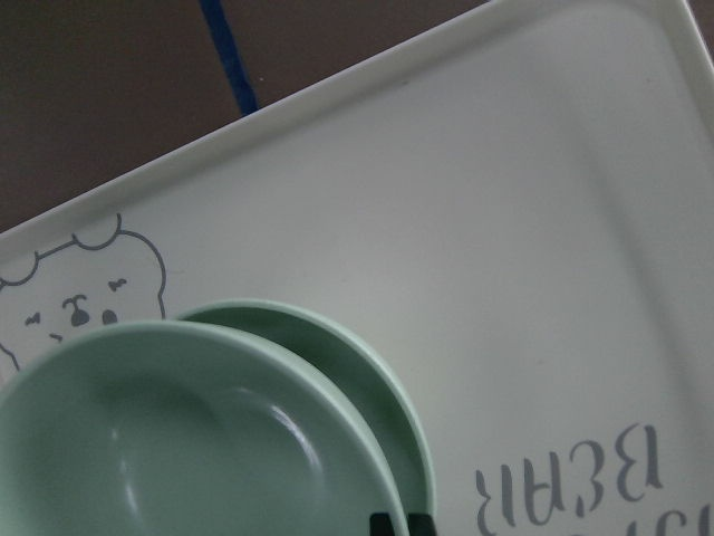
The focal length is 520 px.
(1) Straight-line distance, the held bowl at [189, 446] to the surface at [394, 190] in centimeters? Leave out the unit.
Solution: 13.3
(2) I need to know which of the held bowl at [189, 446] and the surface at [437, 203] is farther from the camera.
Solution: surface at [437, 203]
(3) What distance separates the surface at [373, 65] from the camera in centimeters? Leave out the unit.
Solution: 22.8
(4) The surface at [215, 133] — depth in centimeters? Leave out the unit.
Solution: 24.5
